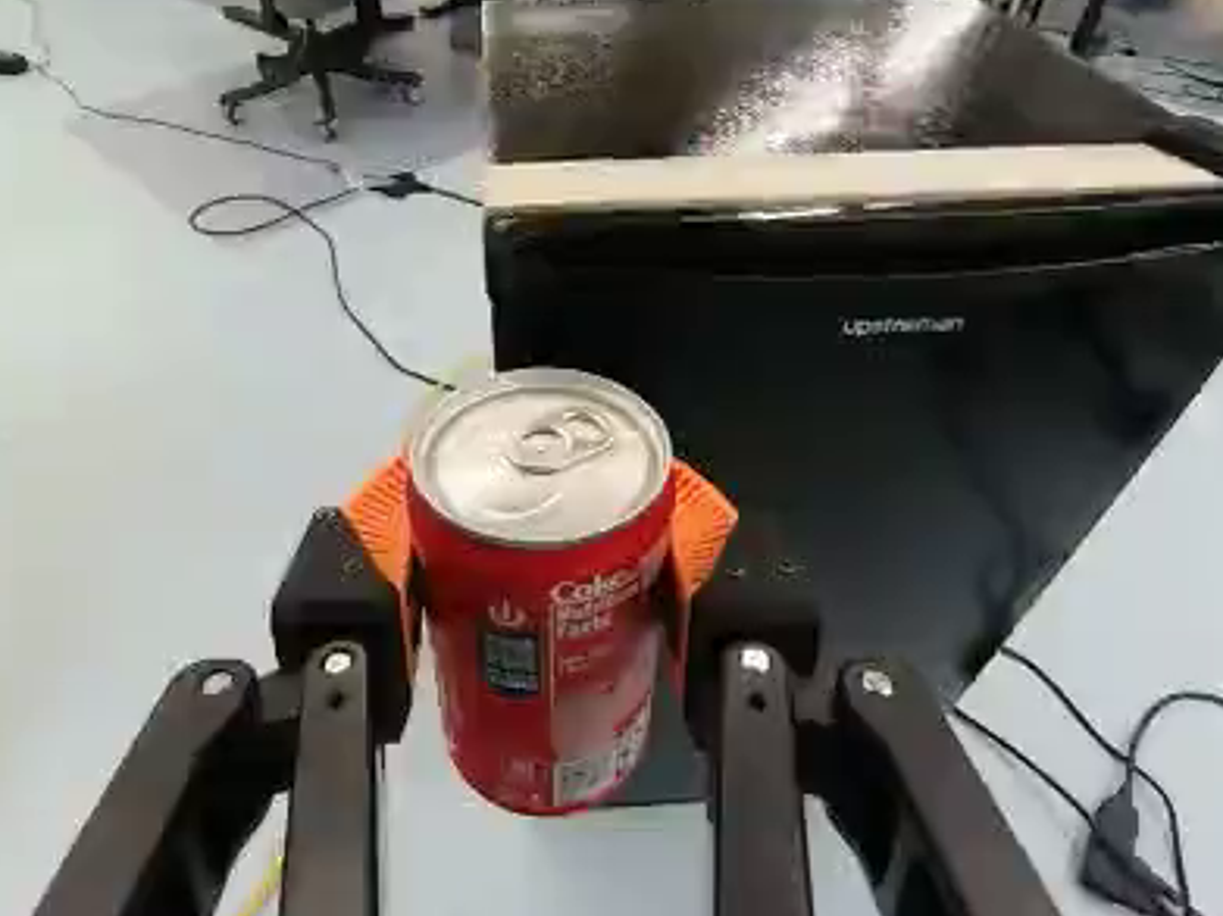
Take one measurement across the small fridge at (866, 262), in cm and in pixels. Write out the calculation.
Physical size ≈ 61.4 cm
Endpoints: (530, 3), (1134, 469)
Apparent size = sqrt((1134 - 530)^2 + (469 - 3)^2) = 763 px
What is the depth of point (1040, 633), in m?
1.077
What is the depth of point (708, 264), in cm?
41.3
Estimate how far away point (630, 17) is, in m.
0.692
